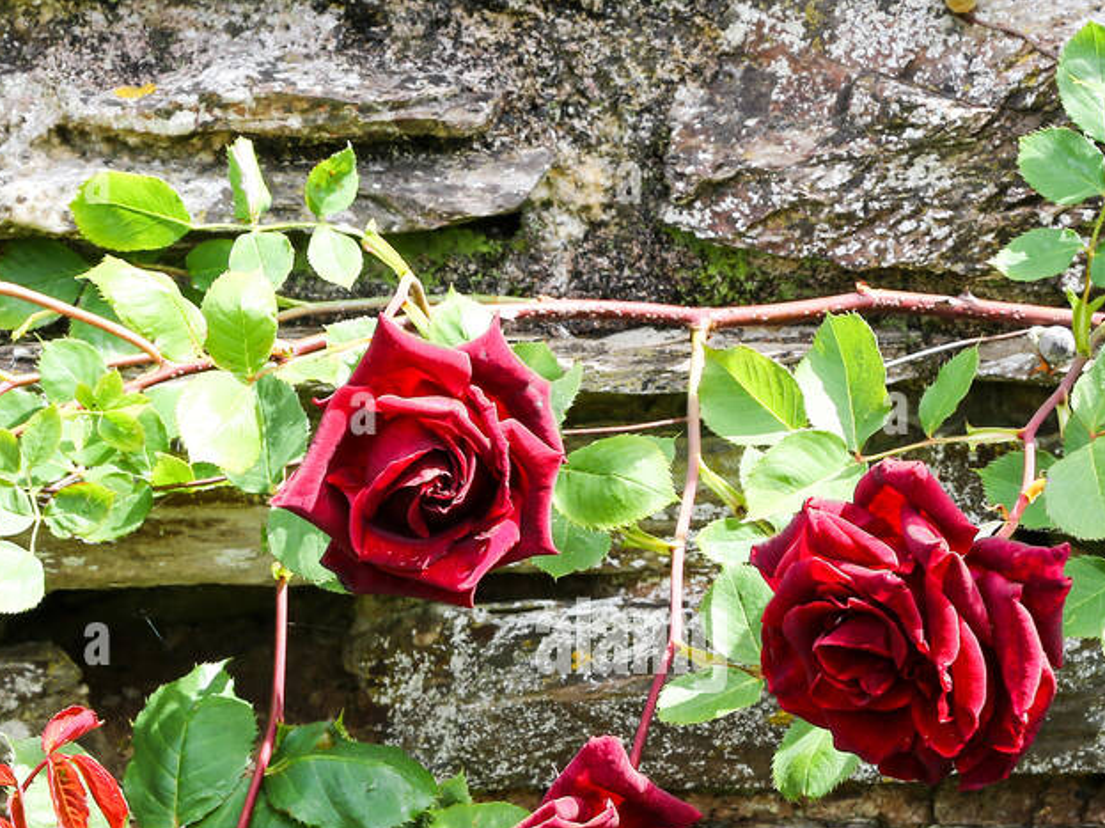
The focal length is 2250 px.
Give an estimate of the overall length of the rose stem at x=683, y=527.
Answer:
121 millimetres
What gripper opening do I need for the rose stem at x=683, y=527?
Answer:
4 millimetres
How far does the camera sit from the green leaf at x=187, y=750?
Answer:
665 millimetres
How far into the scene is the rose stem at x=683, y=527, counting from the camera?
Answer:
631 millimetres
